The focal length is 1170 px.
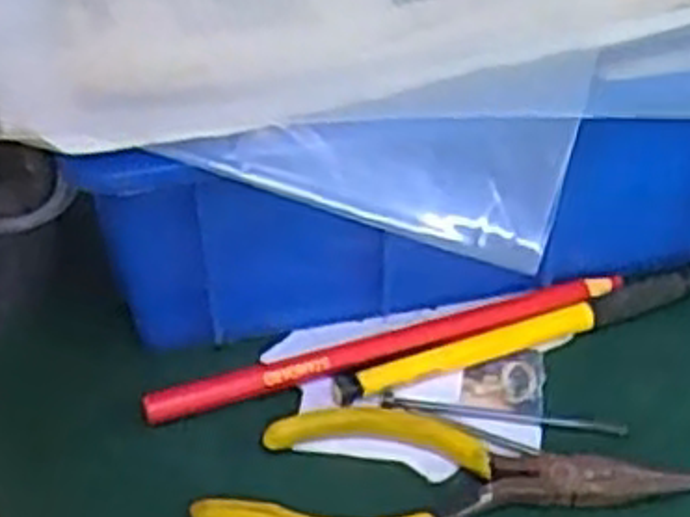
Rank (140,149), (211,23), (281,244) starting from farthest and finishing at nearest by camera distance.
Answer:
1. (281,244)
2. (211,23)
3. (140,149)

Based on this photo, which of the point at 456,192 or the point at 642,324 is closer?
the point at 456,192

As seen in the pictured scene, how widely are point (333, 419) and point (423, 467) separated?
0.100ft

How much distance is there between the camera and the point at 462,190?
319 mm

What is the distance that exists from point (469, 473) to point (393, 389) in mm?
36

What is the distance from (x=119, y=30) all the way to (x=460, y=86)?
10.0 centimetres

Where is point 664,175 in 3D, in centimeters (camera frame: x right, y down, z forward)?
(10.3, -2.7, 37.2)

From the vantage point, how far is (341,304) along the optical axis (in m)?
0.393

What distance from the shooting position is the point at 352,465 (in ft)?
1.153

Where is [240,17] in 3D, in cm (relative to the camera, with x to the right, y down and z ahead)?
(-3.1, -7.1, 34.9)

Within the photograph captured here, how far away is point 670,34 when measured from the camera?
348 millimetres

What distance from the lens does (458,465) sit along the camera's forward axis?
1.140 feet

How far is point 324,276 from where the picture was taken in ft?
1.277

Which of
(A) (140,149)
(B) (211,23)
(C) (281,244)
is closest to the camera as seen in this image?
(A) (140,149)

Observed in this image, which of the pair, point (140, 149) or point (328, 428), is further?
point (328, 428)

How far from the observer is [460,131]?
0.317 m

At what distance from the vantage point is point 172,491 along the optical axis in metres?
0.346

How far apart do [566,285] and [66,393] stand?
165 mm

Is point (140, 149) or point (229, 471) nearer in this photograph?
point (140, 149)

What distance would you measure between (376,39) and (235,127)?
0.055m

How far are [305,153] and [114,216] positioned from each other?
75 millimetres

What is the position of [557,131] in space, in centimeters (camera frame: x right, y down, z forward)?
(5.7, -3.5, 31.6)

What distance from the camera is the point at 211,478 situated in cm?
34.8
